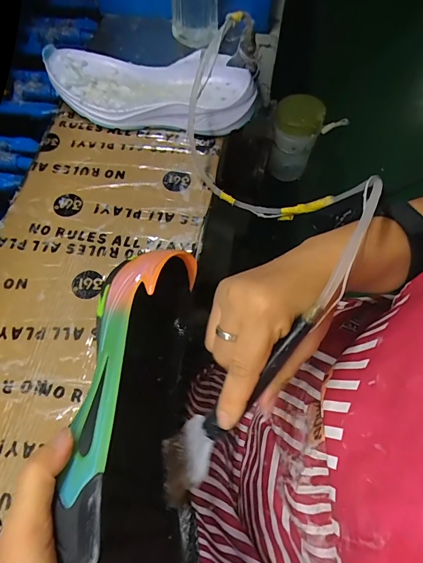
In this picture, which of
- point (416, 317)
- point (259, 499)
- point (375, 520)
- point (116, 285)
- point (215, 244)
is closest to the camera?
point (375, 520)

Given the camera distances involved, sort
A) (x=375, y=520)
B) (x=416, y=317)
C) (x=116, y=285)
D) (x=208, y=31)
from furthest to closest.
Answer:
(x=208, y=31), (x=116, y=285), (x=416, y=317), (x=375, y=520)

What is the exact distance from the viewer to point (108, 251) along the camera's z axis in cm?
41.5

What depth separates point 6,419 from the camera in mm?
342

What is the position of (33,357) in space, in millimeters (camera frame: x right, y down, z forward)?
(-177, 75, 366)

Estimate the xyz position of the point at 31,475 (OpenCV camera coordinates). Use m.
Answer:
(-0.094, 0.101, 0.192)

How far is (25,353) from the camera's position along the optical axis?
0.368 metres

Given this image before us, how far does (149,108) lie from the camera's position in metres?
0.465

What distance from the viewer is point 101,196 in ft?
1.460

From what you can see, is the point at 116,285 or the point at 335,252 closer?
the point at 335,252

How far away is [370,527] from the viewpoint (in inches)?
6.95

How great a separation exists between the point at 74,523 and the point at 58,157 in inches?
16.44

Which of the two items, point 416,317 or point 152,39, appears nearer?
point 416,317

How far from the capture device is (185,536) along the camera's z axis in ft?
0.834

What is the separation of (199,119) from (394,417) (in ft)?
1.304

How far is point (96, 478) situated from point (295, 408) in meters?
0.190

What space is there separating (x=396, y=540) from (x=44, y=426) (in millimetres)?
294

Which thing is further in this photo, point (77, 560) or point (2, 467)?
point (2, 467)

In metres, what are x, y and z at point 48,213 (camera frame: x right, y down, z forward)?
(-0.192, -0.080, 0.435)

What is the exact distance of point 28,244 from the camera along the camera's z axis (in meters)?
0.418

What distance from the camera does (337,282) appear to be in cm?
21.3

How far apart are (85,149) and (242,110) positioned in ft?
0.672

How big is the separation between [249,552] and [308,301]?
0.920 ft
